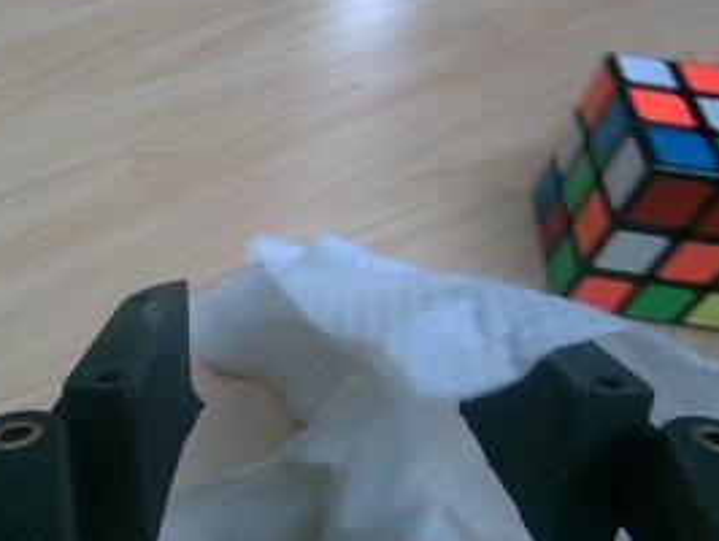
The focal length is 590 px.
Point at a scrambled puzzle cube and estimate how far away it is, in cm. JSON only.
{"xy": [690, 196], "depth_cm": 14.7}
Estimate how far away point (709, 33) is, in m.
0.302
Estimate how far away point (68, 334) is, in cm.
17.0
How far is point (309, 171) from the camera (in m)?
0.219
